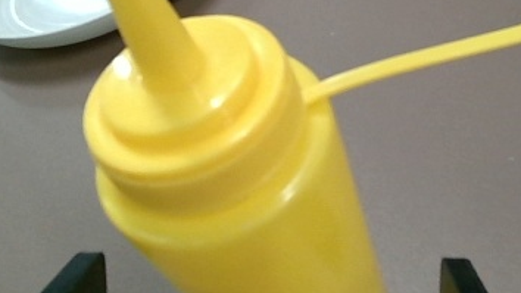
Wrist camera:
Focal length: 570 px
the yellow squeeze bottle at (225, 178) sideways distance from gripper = left by 4 millimetres
